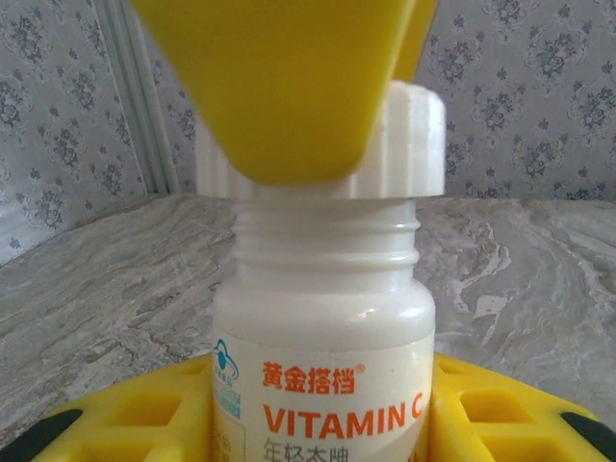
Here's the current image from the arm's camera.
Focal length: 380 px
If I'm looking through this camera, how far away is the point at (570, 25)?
442 mm.
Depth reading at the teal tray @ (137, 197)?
I can't spot any teal tray.
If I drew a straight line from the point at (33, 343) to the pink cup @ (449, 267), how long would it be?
This photo doesn't show any pink cup.
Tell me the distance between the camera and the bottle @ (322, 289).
It's roughly 58 mm from the lens.
